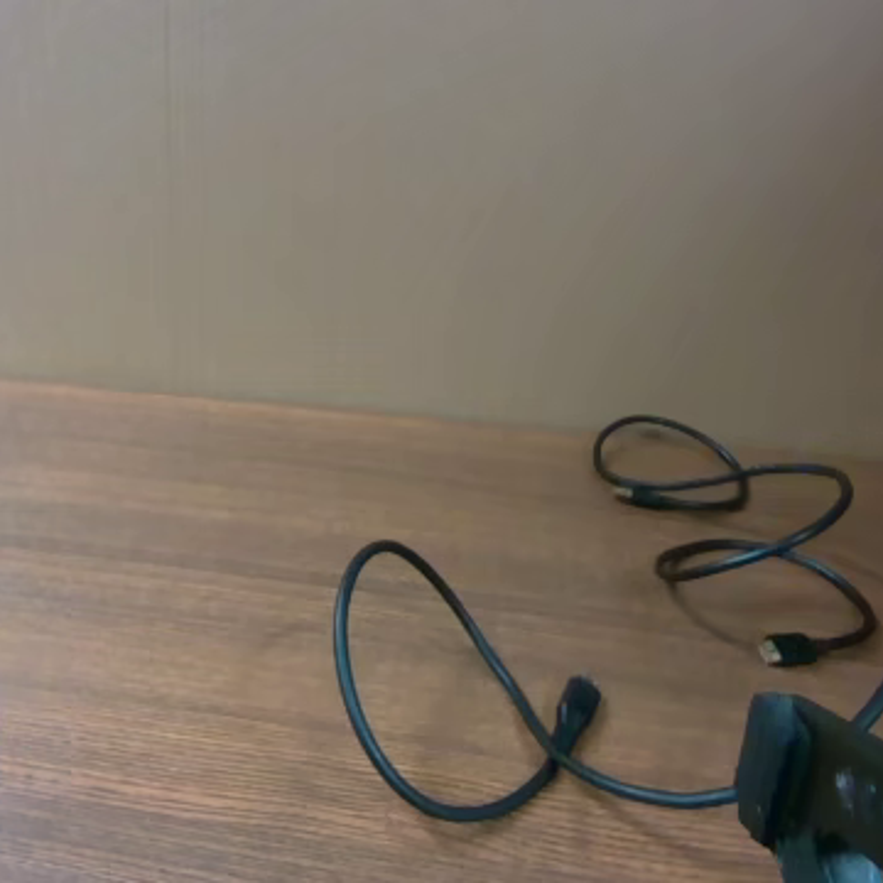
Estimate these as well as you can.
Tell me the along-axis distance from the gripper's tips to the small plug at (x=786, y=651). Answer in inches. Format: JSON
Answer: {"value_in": 9.4}
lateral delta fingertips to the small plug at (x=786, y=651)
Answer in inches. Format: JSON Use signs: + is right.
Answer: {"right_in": 7.8}
